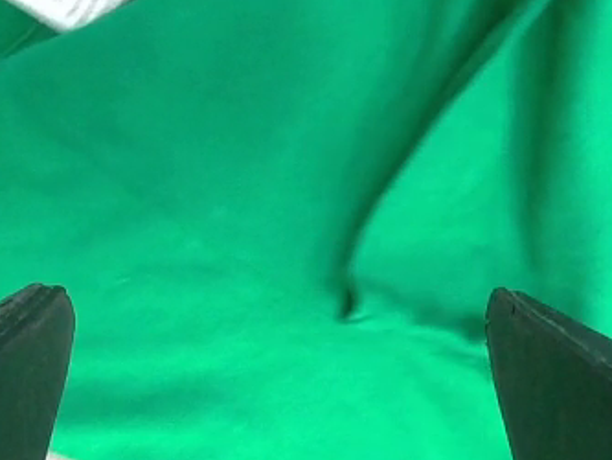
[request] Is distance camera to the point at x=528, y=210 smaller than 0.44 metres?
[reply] Yes
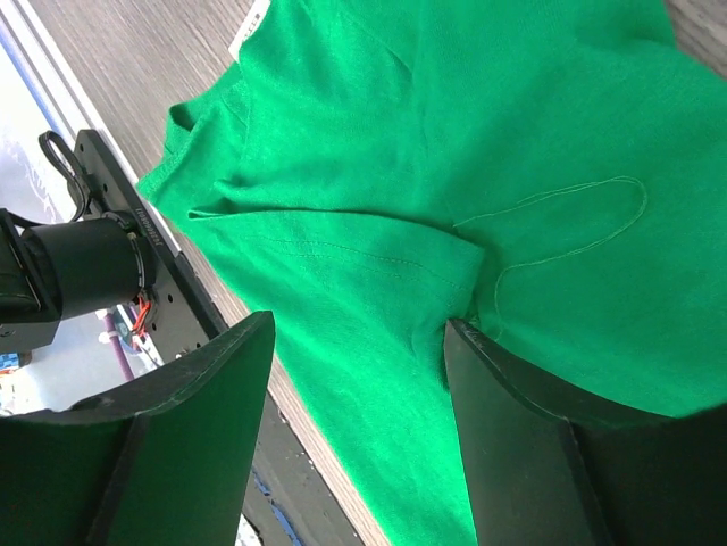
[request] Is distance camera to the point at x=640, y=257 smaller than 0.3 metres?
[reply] Yes
